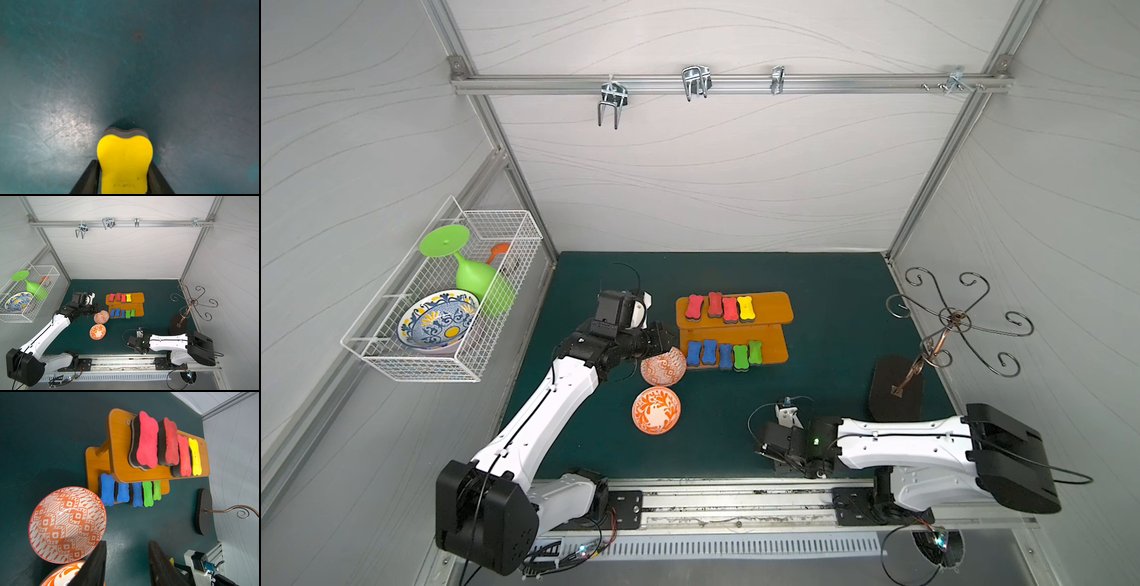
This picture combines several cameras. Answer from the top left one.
the yellow eraser @ (124,147) fingertip range	1.2 in.
